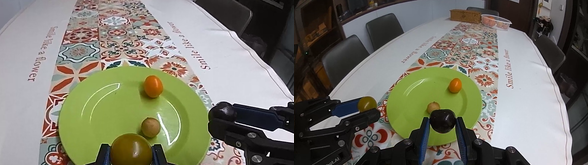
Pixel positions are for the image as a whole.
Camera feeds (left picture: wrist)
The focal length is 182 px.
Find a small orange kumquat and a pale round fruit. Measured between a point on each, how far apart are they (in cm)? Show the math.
Small orange kumquat: pixel (152, 86), depth ≈ 28.2 cm
Pale round fruit: pixel (150, 127), depth ≈ 23.2 cm
Difference across the image ≈ 5.8 cm
Depth difference = 28.2 - 23.2 = 5.0 cm
Distance = sqrt(difference across the image^2 + depth difference^2) = sqrt(5.8^2 + 5.0^2) = 7.7 cm
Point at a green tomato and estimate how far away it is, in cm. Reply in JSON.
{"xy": [131, 153], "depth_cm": 10.5}
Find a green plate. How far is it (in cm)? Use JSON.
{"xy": [103, 115], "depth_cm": 26.6}
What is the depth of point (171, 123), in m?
0.264
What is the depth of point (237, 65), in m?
0.408
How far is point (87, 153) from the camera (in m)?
0.213
